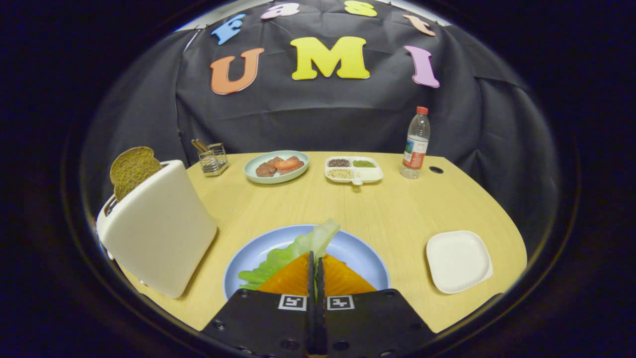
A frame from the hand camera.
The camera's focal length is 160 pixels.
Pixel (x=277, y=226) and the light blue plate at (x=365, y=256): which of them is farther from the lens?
pixel (x=277, y=226)
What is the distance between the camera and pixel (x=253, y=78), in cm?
55.3
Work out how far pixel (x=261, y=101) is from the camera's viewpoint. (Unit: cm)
61.9
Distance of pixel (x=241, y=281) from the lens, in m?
0.147
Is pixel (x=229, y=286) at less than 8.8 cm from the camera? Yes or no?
No.
